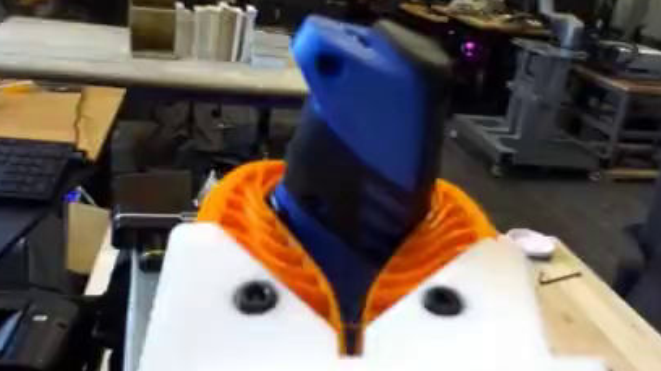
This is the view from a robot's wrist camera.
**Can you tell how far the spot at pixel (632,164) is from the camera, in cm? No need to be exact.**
about 410 cm

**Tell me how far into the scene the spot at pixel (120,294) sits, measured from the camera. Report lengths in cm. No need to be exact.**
about 36 cm

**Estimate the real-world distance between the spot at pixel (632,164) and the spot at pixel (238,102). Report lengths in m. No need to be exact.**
about 3.19 m

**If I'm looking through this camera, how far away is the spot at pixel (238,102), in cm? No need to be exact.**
about 200 cm

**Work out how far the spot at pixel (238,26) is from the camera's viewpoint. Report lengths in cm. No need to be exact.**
about 220 cm

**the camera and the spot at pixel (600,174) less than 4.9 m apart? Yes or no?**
yes

